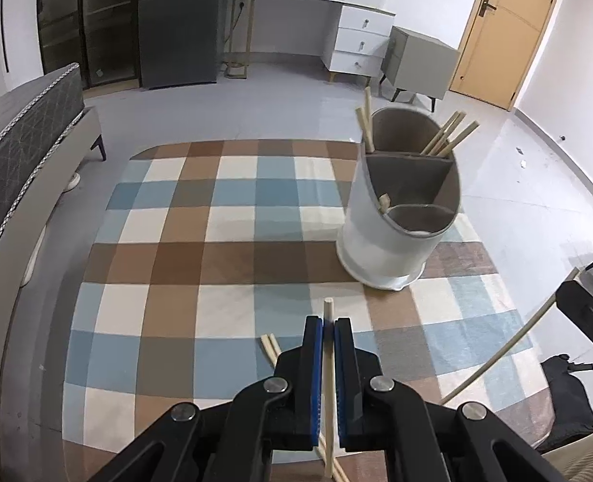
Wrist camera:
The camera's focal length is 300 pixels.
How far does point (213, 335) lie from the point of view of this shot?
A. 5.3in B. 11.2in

B. 11.2in

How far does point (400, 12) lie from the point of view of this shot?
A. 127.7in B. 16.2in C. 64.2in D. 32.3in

C. 64.2in

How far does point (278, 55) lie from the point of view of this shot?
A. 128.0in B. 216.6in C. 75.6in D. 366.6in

C. 75.6in

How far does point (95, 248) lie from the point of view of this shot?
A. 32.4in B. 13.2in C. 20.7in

B. 13.2in

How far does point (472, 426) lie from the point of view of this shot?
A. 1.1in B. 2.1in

B. 2.1in

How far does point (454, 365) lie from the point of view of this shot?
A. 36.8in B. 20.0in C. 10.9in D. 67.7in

C. 10.9in

